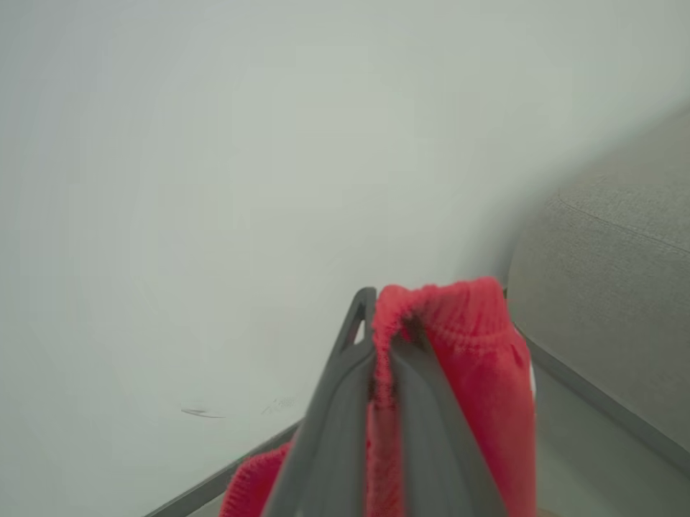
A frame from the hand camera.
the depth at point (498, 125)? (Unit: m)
Depth: 0.465m.
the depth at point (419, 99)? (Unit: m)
Depth: 0.390m.
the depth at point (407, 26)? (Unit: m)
Depth: 0.344m.
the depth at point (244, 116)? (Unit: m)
Depth: 0.316m.
